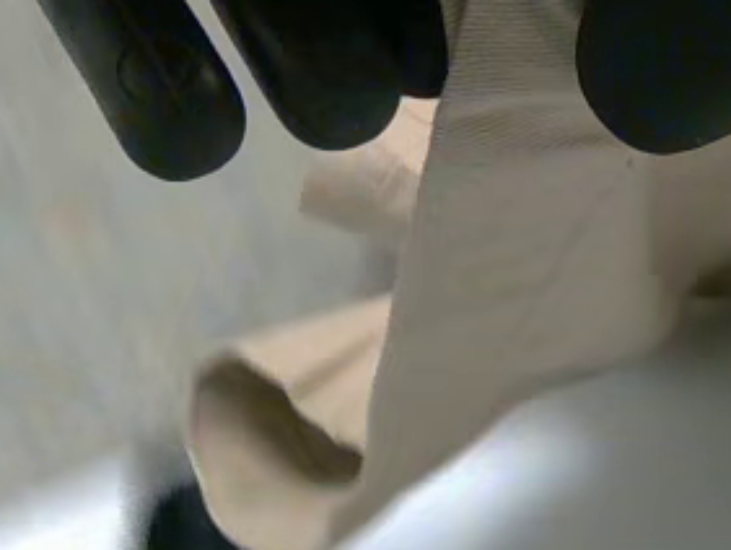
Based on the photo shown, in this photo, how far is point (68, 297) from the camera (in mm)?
642

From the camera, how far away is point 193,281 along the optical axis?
653mm

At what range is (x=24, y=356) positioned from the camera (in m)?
0.645

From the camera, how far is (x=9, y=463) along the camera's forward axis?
0.657 metres

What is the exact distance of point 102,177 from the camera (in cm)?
63.0

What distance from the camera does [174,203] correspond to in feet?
2.100

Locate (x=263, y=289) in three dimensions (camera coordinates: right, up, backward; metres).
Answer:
(-0.064, -0.007, -0.662)

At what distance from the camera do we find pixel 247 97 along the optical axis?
62.9 centimetres

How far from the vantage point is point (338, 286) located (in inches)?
26.35

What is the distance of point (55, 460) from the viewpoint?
0.662 metres
